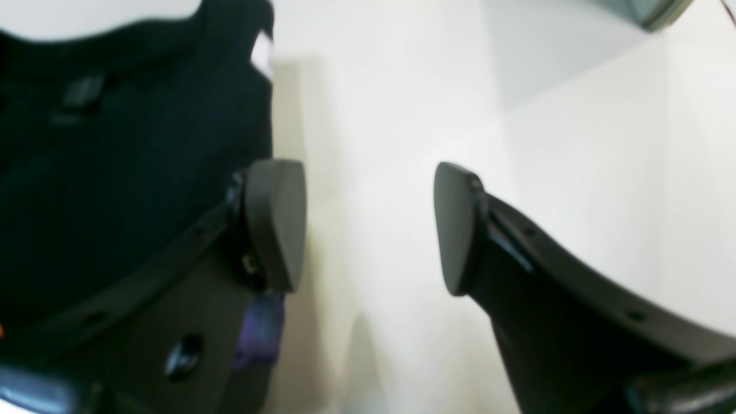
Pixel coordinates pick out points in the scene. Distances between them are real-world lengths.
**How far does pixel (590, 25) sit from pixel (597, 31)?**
0.008 meters

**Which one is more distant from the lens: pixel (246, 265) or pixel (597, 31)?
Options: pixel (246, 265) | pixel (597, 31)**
pixel (597, 31)

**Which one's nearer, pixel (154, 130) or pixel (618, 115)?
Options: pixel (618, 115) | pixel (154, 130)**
pixel (154, 130)

